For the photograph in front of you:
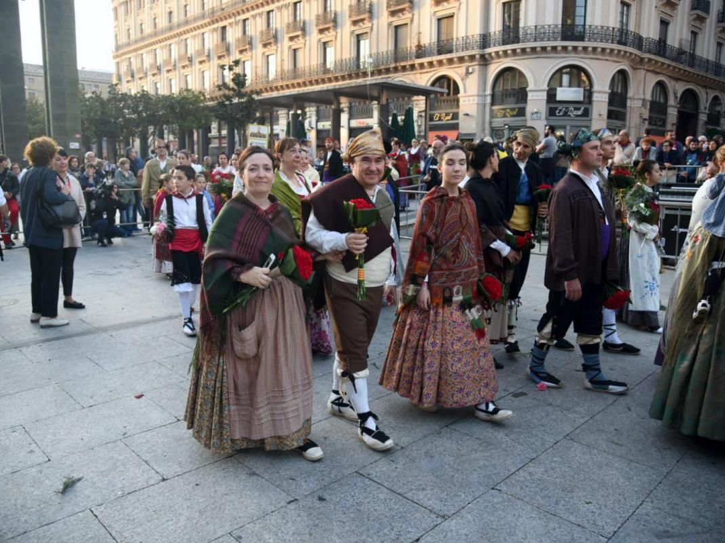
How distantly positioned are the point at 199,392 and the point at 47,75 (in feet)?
47.7

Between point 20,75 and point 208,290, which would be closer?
point 208,290

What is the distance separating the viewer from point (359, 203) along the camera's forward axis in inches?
137

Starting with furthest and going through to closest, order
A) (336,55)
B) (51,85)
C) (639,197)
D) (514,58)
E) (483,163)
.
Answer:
(336,55)
(514,58)
(51,85)
(639,197)
(483,163)

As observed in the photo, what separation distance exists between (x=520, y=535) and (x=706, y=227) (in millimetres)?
2195

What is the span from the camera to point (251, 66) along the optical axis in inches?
1900

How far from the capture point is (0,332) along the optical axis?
606 cm

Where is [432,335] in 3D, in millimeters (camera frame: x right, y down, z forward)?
(465, 426, 3882)

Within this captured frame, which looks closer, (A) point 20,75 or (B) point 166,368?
(B) point 166,368

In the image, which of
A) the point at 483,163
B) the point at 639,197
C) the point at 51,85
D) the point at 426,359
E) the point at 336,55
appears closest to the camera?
the point at 426,359

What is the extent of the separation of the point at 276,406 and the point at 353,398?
1.79 feet

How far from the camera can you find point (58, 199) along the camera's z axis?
6.16 m

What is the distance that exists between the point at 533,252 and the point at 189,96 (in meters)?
39.6

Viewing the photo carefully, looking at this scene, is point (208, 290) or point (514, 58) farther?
point (514, 58)

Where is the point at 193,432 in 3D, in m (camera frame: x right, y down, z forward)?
(-0.99, 0.94, 3.47)

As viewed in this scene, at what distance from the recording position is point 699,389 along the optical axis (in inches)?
135

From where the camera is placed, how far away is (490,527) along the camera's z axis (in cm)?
277

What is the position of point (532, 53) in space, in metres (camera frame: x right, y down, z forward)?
(8.84, -11.36, 30.33)

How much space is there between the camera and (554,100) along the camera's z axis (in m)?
30.6

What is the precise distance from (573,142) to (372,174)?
1.72m

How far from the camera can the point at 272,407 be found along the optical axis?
3.37m

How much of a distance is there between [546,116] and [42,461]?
101ft

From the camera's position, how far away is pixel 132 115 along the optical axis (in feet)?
151
